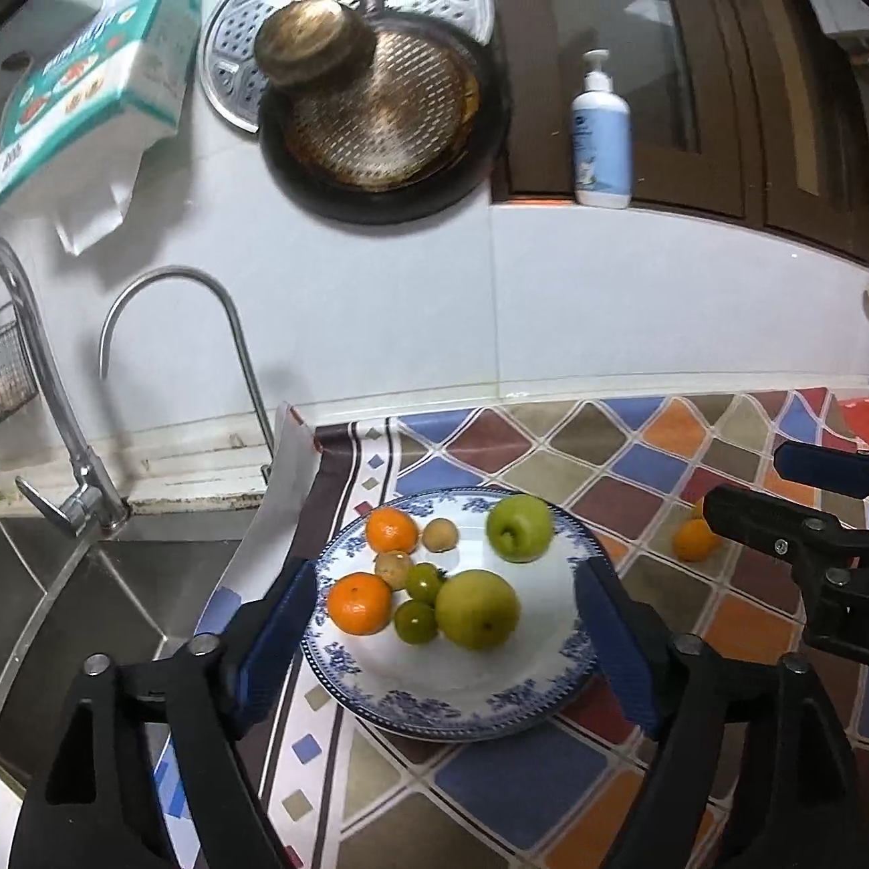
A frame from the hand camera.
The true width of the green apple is 5 centimetres.
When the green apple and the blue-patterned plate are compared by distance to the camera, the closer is the blue-patterned plate.
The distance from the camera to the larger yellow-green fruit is 22 centimetres.
